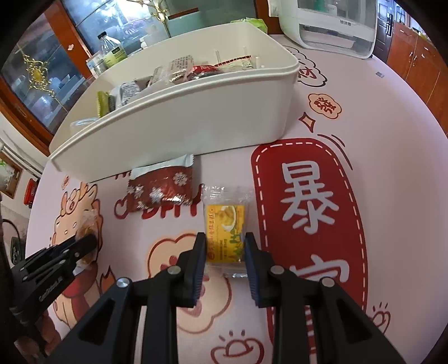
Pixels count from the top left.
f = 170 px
**Question:** Width of the yellow packet near 224,220 please. Use inches. Format: JSON
**Answer:** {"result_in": 1.0}

**Question:** In this picture, how far from the camera is the white bin in inches? Format: JSON
**Answer:** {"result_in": 4.7}

**Question:** Need the yellow packet near 224,220's length. Use inches. Format: JSON
**Answer:** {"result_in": 1.6}

**Question:** What's the straight distance from the yellow packet near 224,220 over to the white bin near 235,109 in inches? Format: JSON
**Answer:** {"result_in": 3.3}

